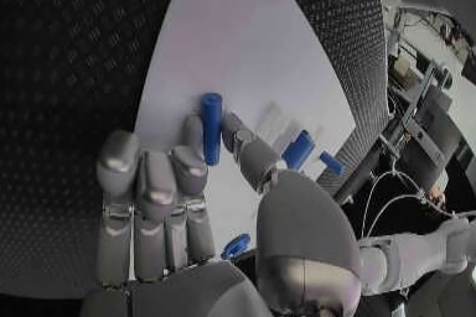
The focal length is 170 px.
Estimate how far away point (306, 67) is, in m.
0.139
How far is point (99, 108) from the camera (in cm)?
9.2
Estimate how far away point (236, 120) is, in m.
0.131
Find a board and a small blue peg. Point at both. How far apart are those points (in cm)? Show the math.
Board: pixel (234, 20), depth ~ 9.2 cm
Small blue peg: pixel (212, 128), depth ~ 12.9 cm
Difference across the image ~ 5.4 cm
Depth difference = 12.9 - 9.2 = 3.7 cm
Distance = sqrt(difference across the image**2 + depth difference**2) = sqrt(5.4**2 + 3.7**2) = 6.5 cm
